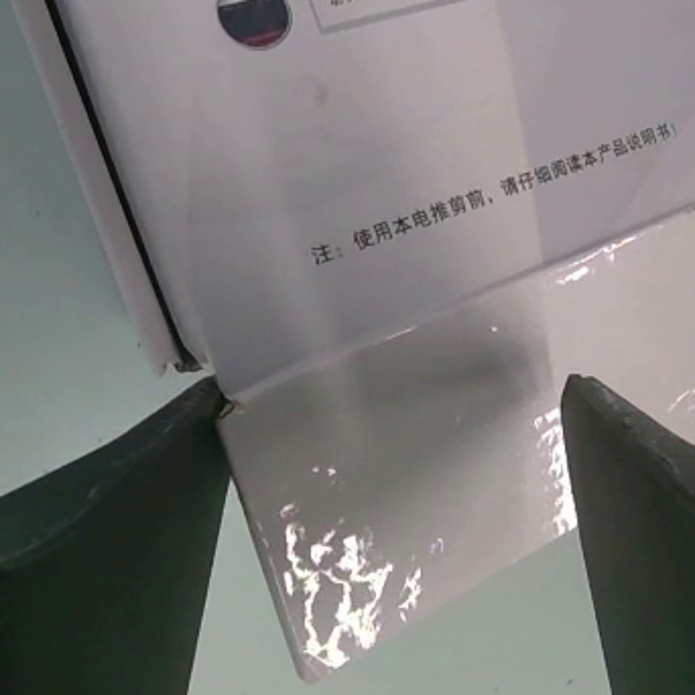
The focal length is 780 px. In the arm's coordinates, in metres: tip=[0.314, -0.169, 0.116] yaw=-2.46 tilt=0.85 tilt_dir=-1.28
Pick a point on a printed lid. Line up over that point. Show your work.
Printed lid: pixel (523, 59)
Going straight down, the gripper lands at: (395, 386)
Gap right in the image ~ 0.025 m
Gap up in the image ~ 0.062 m
Image right, in the arm's axes = (cos(yaw), sin(yaw)) = (cos(-2.46), sin(-2.46)) = (-0.777, -0.630)
Image up, in the arm's axes = (-sin(yaw), cos(yaw)) = (0.630, -0.777)
Move = gap right * image right + gap up * image up = 0.025 * (-0.777, -0.630) + 0.062 * (0.630, -0.777) = (0.020, -0.064) m
New position = tip + move = (0.314, -0.169) + (0.020, -0.064) = (0.334, -0.233) m
Length of the move = sqrt(0.020**2 + (-0.064)**2) = 0.067 m
Already lined up (within 0.02 m)? 0.067 >= 0.02, so no
